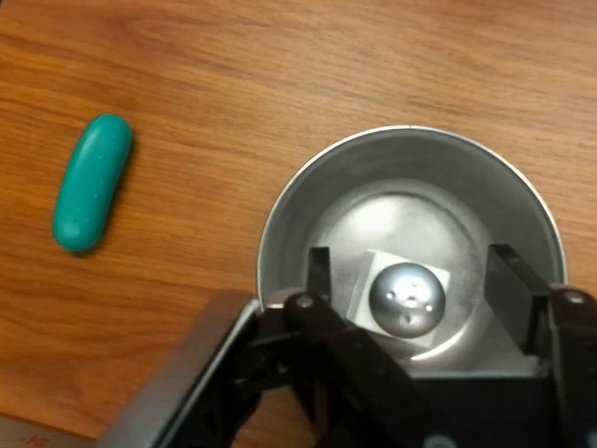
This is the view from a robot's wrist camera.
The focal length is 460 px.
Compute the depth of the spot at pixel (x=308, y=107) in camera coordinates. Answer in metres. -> 0.246 m
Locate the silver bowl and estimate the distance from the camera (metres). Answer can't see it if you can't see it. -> (x=408, y=155), 0.202 m
